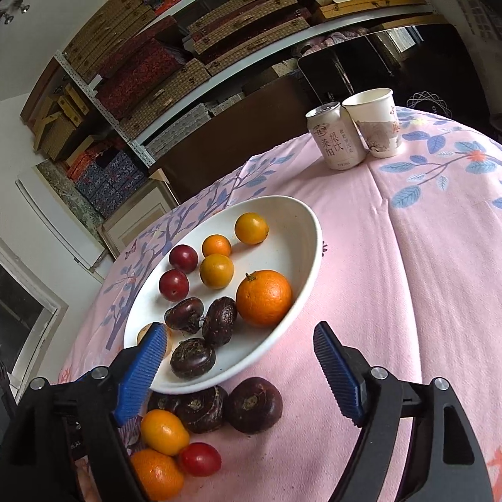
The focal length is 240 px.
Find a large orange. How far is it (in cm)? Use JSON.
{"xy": [264, 297], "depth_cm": 16.5}
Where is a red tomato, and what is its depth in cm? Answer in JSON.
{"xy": [199, 458], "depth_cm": 11.6}
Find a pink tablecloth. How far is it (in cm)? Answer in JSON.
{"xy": [432, 270], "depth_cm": 13.1}
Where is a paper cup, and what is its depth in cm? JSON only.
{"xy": [374, 122], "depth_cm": 21.8}
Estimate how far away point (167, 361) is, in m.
0.222
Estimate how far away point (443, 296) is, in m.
0.115
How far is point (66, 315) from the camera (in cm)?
107.7
